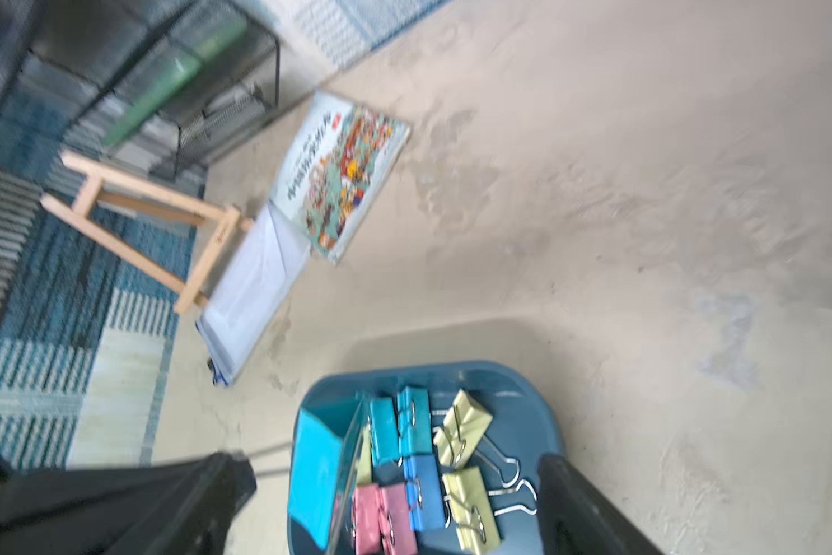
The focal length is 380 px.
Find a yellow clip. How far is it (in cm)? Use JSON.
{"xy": [466, 419], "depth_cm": 31.3}
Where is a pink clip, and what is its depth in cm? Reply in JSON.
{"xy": [399, 539], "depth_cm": 32.5}
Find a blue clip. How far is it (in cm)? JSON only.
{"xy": [421, 469], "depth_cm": 32.9}
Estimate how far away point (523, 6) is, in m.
0.431
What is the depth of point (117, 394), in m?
0.698
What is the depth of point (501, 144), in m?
0.398
